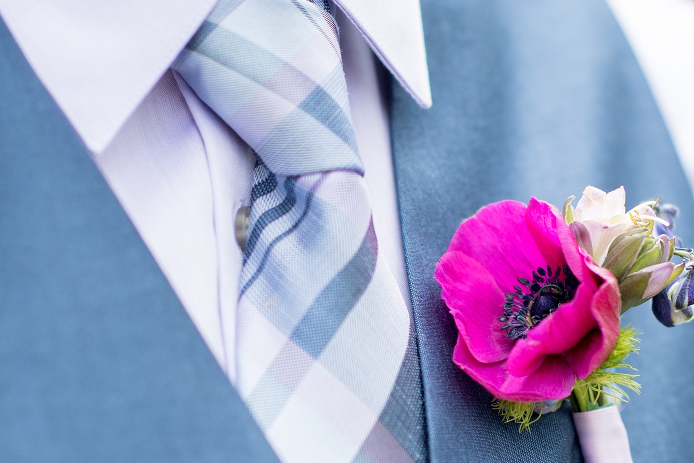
I'm curious how long the green fringed foliage seen at (584, 387) is. Report lengths in centimeters. A rough figure will do. Answer: About 4 centimetres, I think.
open gripper how much for the pink anemone flower seen at (527, 302), in centimeters? A rough figure will do. Answer: roughly 5 centimetres
Please report the distance between the lens and the plaid necktie. Report lengths in centimeters. A rough figure will do. Answer: About 32 centimetres from the camera.
